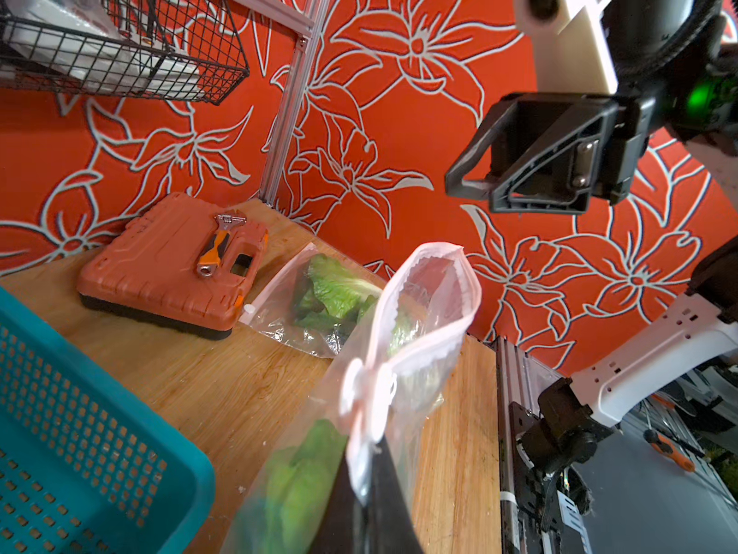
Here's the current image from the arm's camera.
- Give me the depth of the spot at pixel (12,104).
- 33.4 cm.
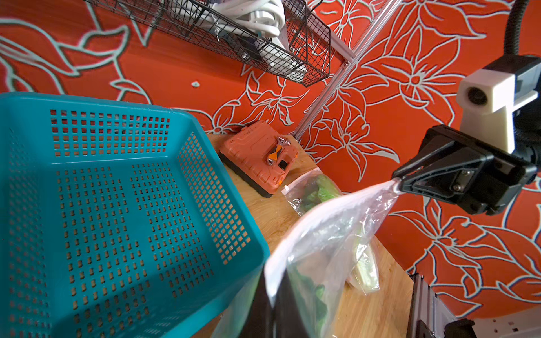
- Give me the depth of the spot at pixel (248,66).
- 52.9 cm.
